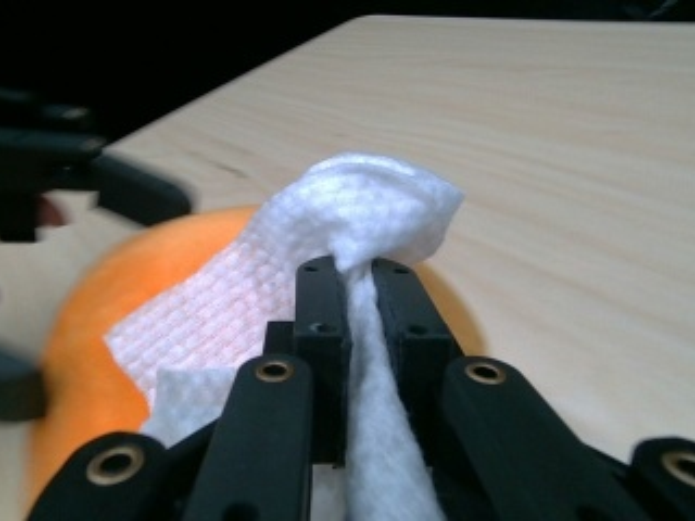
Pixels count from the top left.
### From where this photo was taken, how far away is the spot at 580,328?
20.5 cm

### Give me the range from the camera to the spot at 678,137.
29.1 cm

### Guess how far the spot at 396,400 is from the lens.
7.6 cm

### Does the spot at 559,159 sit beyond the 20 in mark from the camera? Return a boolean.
false

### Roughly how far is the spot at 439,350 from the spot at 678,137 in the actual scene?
29.2 cm

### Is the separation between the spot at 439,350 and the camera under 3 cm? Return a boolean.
false

